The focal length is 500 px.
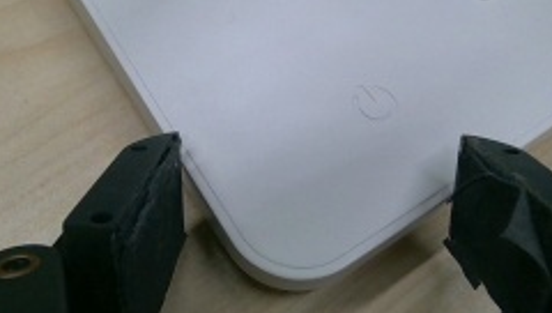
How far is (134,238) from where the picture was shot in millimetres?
68

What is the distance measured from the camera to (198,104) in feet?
0.334

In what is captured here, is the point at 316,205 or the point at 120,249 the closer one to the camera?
the point at 120,249

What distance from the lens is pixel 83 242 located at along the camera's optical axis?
0.064 m

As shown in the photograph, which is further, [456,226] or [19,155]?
[19,155]

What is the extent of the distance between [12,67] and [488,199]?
116 millimetres

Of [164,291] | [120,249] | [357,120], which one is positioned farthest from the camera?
[357,120]

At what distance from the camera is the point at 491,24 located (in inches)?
5.08

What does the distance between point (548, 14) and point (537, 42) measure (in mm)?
11

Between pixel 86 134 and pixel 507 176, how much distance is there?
91 millimetres

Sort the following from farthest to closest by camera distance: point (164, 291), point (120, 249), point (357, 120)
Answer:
point (357, 120) → point (164, 291) → point (120, 249)

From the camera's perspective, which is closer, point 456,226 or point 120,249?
point 120,249

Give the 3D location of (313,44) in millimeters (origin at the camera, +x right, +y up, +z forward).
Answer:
(8, 24, 108)

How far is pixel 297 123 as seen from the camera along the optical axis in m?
0.111

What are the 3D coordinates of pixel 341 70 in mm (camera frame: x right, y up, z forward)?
(14, 18, 105)

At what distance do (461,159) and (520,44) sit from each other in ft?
0.186

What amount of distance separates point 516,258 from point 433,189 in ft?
0.079

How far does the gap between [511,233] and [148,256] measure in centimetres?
5.4

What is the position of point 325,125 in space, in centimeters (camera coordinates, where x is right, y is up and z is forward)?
(1.1, 0.7, 11.2)

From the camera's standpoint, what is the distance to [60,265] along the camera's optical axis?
0.063 metres

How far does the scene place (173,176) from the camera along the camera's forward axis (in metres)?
0.087

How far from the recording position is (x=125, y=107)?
12.3cm

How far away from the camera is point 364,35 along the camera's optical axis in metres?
0.111
